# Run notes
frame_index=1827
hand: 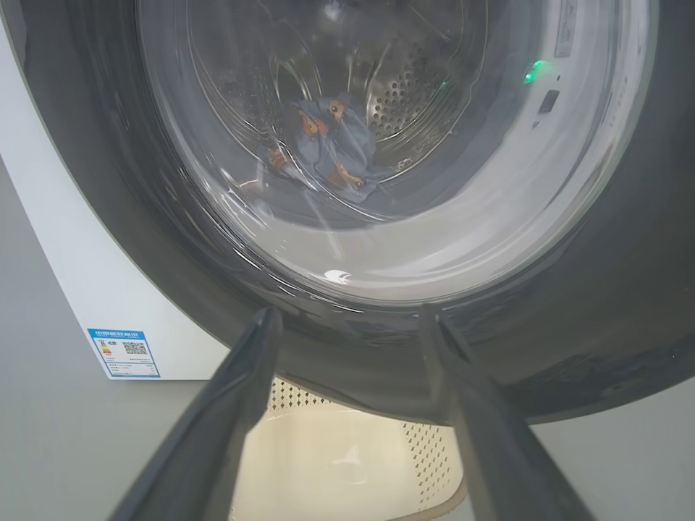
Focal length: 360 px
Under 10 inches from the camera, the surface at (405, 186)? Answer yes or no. no
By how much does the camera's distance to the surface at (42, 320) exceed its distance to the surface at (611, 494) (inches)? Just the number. 4
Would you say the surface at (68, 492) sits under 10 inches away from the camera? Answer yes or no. no
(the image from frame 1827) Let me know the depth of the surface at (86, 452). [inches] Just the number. 18
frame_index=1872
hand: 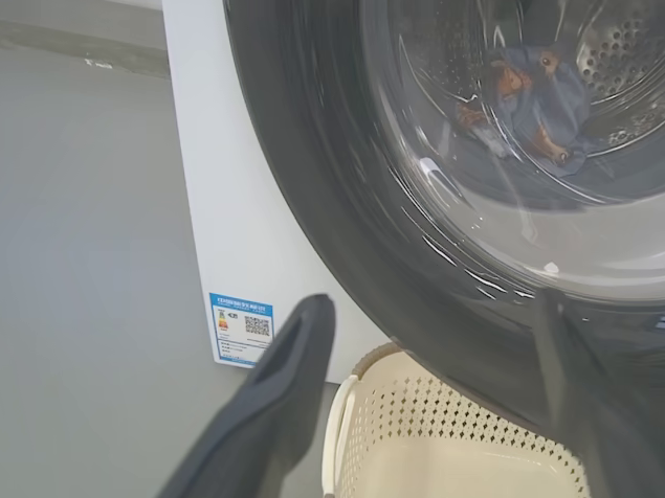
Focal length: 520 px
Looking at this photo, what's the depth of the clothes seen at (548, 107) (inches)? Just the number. 16
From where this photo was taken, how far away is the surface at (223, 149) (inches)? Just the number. 17
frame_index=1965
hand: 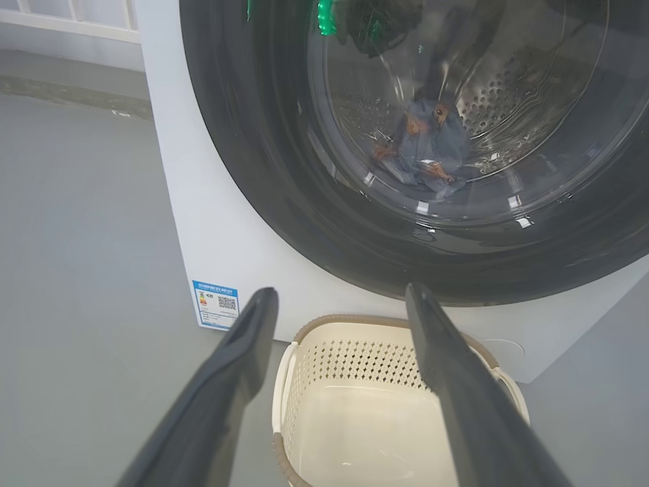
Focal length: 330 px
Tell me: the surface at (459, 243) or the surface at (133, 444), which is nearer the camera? surface at (459, 243)
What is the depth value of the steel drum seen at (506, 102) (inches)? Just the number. 13
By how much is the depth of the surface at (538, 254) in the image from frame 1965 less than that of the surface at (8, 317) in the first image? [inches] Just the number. 10
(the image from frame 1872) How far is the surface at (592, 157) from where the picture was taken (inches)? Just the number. 16
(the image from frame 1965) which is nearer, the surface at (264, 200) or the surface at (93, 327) surface at (264, 200)
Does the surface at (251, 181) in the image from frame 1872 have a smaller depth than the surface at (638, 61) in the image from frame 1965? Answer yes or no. no
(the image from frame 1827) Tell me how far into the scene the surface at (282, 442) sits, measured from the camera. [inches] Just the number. 20
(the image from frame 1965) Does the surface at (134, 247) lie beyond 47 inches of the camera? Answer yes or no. no
